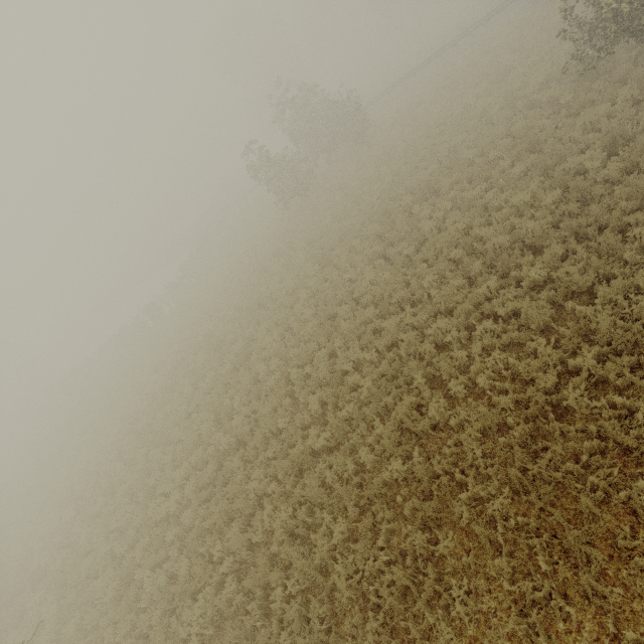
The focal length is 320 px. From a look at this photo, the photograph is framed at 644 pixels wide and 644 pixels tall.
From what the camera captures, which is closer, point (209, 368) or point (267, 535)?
point (267, 535)

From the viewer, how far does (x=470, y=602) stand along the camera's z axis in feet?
16.4

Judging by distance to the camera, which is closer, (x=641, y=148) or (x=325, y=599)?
(x=325, y=599)

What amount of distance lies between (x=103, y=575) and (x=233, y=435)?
21.4 ft

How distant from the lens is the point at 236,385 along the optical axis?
14203 millimetres

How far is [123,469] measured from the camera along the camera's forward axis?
14.9 metres

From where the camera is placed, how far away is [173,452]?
13.5 meters

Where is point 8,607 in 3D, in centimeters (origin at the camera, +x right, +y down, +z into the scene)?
(-1359, 1237, 1396)

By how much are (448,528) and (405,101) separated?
102 ft

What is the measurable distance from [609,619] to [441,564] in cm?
236

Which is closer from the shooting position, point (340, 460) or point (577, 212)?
point (340, 460)

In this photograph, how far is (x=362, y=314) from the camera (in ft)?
38.7

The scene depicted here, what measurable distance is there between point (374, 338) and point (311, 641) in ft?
23.8

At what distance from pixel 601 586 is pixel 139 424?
61.9 ft

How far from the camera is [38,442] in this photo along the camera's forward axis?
1118 inches

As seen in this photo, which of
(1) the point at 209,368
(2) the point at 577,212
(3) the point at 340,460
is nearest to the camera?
(3) the point at 340,460

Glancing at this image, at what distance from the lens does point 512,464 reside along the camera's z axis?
6.26m

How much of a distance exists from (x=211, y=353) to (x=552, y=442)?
50.3ft

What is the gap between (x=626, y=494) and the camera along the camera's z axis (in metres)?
5.04

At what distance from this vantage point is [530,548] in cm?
539

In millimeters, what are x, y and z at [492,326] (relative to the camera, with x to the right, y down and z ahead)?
(4436, 118, 8375)

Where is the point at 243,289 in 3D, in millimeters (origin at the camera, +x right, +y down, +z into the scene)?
(-5355, -2217, 21828)

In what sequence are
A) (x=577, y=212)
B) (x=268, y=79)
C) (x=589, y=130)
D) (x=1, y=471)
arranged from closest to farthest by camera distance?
(x=577, y=212) < (x=589, y=130) < (x=1, y=471) < (x=268, y=79)
